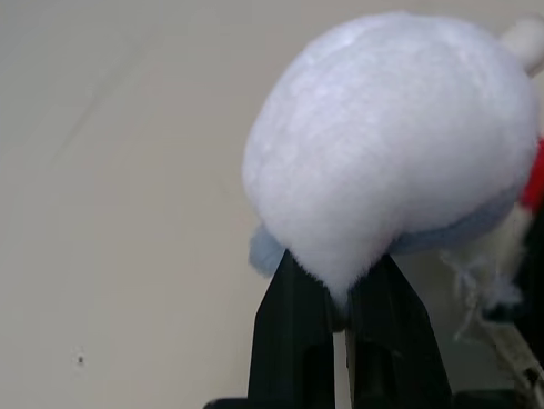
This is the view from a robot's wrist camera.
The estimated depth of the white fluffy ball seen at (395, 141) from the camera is 9 centimeters.
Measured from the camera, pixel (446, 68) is 9 centimeters away.
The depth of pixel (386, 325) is 8 centimeters.
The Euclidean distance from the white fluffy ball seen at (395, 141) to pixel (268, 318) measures 4 centimeters.
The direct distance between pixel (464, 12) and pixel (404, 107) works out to 15 centimeters.
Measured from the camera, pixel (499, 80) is 9 centimeters away.
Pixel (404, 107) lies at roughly 9 centimeters from the camera.
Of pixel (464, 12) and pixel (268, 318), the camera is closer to pixel (268, 318).
